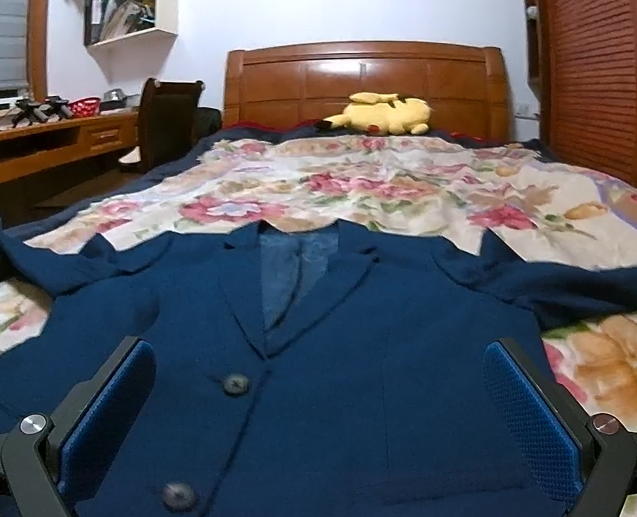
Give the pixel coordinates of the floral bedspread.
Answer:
[385, 185]

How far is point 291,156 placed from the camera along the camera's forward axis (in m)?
1.414

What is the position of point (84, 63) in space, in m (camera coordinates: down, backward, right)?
(-1.077, -1.728, -1.330)

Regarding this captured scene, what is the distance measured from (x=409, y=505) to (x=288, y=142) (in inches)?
58.64

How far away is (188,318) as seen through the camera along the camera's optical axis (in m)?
0.349

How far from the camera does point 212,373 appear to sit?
0.885 ft

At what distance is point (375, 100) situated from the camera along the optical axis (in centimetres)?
159.3

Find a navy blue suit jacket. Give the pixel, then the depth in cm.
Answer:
(322, 399), 24.5 cm

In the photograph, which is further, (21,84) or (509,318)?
(21,84)

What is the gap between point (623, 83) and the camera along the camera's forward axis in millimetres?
777

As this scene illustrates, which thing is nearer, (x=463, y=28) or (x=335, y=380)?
(x=335, y=380)

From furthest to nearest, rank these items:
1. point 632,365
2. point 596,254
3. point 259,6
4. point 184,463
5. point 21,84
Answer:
point 259,6 → point 21,84 → point 596,254 → point 632,365 → point 184,463

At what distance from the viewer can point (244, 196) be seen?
0.826 metres

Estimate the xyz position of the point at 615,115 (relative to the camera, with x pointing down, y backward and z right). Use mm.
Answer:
(-401, -853, 879)

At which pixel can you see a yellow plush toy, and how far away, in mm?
(385,113), 1550 mm

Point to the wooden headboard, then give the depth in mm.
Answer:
[363, 84], 1703 mm

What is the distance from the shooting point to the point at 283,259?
19.33 inches

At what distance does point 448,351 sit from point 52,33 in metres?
2.240

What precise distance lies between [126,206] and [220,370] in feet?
2.239

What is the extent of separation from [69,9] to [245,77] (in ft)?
3.685

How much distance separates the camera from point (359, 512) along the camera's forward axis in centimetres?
16.3
